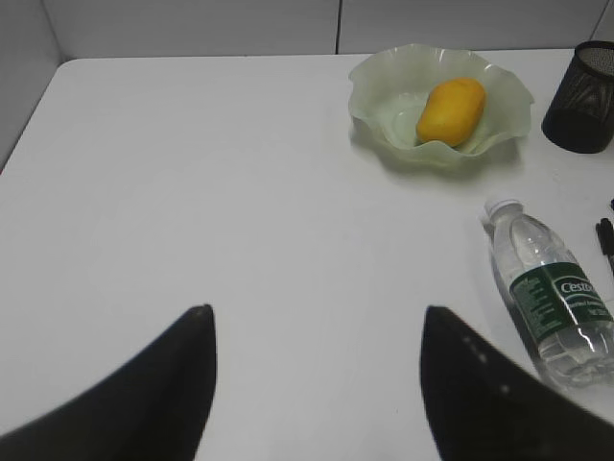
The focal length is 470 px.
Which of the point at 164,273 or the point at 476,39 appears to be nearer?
the point at 164,273

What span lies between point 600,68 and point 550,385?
1.205ft

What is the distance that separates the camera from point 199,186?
504 mm

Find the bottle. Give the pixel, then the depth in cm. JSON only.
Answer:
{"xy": [551, 293], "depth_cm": 35.9}

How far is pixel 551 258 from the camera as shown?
0.383 meters

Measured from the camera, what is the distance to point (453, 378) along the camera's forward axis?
96 millimetres

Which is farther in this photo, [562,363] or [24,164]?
[24,164]

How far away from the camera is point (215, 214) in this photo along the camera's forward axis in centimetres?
47.6

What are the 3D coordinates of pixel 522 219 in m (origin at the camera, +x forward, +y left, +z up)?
(0.428, -0.194, -0.005)

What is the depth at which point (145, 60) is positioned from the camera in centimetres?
67.6

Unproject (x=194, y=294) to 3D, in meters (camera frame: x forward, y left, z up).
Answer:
(0.412, 0.098, -0.070)

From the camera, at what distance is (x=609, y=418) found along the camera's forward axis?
0.350m

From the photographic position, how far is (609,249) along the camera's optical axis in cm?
45.3

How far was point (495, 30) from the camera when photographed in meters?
0.706

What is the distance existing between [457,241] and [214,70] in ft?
1.350

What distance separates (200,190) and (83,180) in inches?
4.97

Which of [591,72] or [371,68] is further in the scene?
[371,68]

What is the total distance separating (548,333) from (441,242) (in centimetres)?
13.7
